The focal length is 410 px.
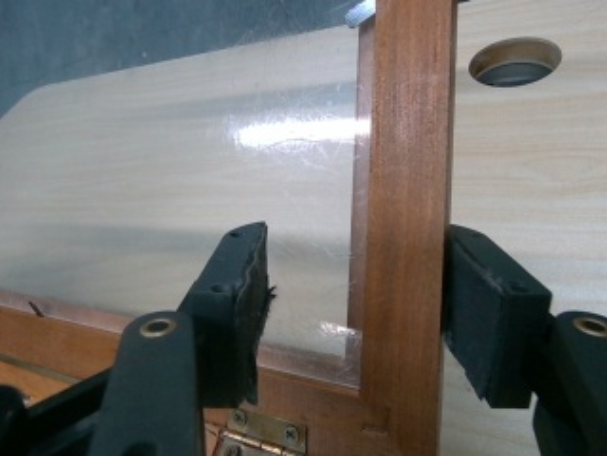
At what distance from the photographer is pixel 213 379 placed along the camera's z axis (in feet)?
0.250

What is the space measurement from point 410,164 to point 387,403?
2.00 inches

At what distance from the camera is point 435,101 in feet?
0.295

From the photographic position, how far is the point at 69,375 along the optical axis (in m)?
0.132

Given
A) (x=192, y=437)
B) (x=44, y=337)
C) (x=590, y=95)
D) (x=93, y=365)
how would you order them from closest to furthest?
(x=192, y=437)
(x=93, y=365)
(x=44, y=337)
(x=590, y=95)

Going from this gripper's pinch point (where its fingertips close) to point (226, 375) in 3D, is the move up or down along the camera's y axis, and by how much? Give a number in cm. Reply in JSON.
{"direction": "down", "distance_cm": 2.1}

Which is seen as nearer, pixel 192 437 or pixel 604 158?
pixel 192 437

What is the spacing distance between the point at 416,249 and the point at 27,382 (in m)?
0.134

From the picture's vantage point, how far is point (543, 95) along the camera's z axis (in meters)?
0.215

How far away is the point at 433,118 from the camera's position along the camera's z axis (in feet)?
0.295

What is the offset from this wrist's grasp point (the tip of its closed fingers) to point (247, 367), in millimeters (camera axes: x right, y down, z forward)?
(-23, 21, -32)

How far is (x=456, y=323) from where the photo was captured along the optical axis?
85 mm

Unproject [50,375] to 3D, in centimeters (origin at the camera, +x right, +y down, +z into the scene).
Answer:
(-8.3, 4.8, 13.7)

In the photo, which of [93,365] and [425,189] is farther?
[93,365]

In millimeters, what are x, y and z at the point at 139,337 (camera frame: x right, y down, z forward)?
(-26, 17, 66)

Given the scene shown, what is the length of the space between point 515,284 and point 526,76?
205 mm

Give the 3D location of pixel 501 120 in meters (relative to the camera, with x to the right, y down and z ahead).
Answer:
(0.105, -0.057, 0.215)

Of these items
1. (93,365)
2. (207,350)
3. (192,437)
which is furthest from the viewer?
(93,365)

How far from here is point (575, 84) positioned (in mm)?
212

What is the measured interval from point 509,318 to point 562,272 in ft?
0.355

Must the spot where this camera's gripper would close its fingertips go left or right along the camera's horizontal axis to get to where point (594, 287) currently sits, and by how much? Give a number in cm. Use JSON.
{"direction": "right", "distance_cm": 9.6}

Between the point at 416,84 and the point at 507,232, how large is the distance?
110 millimetres

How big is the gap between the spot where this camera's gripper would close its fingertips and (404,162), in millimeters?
31

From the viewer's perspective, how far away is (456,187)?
20.0 cm

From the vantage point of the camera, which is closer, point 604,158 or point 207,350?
point 207,350

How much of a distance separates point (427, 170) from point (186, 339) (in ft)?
0.196

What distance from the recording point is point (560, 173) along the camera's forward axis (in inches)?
7.20
